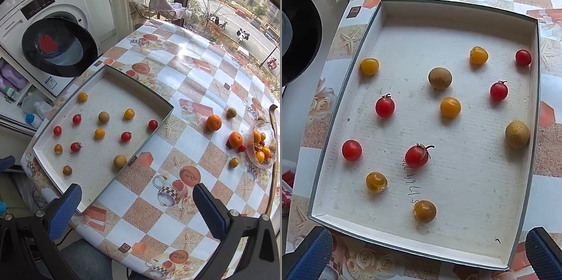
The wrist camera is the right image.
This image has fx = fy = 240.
**Question:** I need the width of the stemmed red tomato at (417, 156). (in inches)
**Answer:** 0.9 inches

**Question:** Estimate, in the real 3D scene, the distance from the shallow white tray at (535, 99) to the stemmed red tomato at (417, 156). (in inches)
**Answer:** 5.3 inches

**Question:** Compute the depth of the stemmed red tomato at (417, 156) in camera coordinates. (in inches)
**Answer:** 9.0 inches

